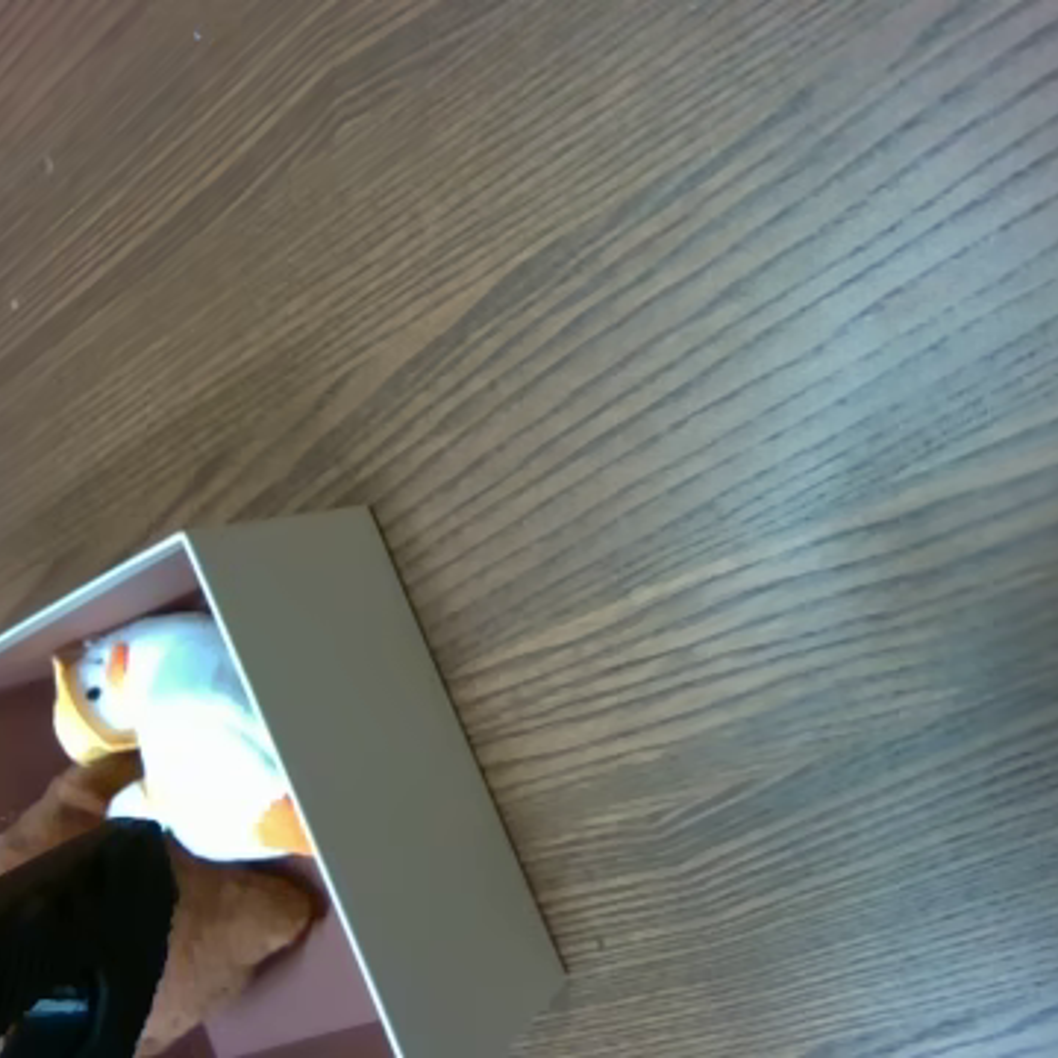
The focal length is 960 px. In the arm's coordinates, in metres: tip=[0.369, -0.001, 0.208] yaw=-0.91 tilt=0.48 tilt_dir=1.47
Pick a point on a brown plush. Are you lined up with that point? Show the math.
Brown plush: at (248, 909)
Where the gripper would land: (857, 570)
Gap right in the image: about -0.218 m
Gap up in the image: about -0.139 m
Image right, in the arm's axes = (cos(yaw), sin(yaw)) = (cos(-0.91), sin(-0.91)) = (0.614, -0.790)
Image up, in the arm's axes = (-sin(yaw), cos(yaw)) = (0.790, 0.614)
Move = gap right * image right + gap up * image up = -0.218 * (0.614, -0.790) + (-0.139) * (0.790, 0.614) = (-0.244, 0.087) m
New position = tip + move = (0.369, -0.001) + (-0.244, 0.087) = (0.125, 0.086) m
Distance to move = sqrt((-0.244)^2 + 0.087^2) = 0.259 m
Lined up (within 0.02 m)? 0.259 >= 0.02, so no
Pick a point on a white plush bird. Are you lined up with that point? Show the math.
White plush bird: at (151, 689)
Where the gripper would land: (857, 570)
Gap right in the image: about -0.236 m
Gap up in the image: about -0.048 m
Image right, in the arm's axes = (cos(yaw), sin(yaw)) = (cos(-0.91), sin(-0.91)) = (0.614, -0.790)
Image up, in the arm's axes = (-sin(yaw), cos(yaw)) = (0.790, 0.614)
Move = gap right * image right + gap up * image up = -0.236 * (0.614, -0.790) + (-0.048) * (0.790, 0.614) = (-0.183, 0.157) m
New position = tip + move = (0.369, -0.001) + (-0.183, 0.157) = (0.186, 0.156) m
Distance to move = sqrt((-0.183)^2 + 0.157^2) = 0.241 m
Lined up (within 0.02 m)? 0.241 >= 0.02, so no
